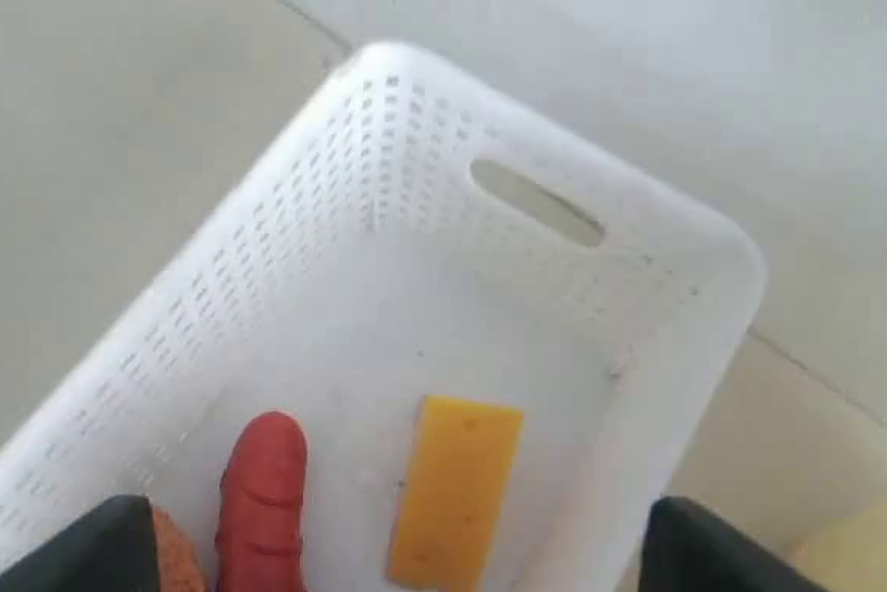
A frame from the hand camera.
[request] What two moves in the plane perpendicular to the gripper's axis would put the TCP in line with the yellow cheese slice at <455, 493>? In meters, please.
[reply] 0.019 to the right / 0.062 down
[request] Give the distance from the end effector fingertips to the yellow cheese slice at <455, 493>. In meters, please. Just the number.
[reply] 0.133
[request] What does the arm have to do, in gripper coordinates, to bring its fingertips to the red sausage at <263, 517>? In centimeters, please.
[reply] 4.3 to the left / 6.6 down / 11.1 forward
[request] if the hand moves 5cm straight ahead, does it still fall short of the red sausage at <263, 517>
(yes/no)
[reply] Yes
